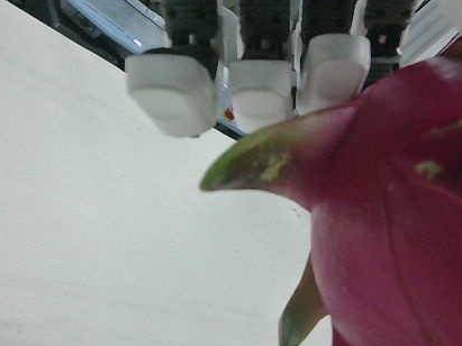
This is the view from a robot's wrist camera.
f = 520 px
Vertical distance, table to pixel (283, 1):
255 millimetres
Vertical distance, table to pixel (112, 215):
0 millimetres
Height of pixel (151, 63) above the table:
223 millimetres
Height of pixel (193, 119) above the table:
220 millimetres
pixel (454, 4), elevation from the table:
277 millimetres
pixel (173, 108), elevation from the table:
219 millimetres
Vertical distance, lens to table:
261 millimetres
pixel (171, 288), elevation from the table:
0 millimetres
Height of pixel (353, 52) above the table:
260 millimetres
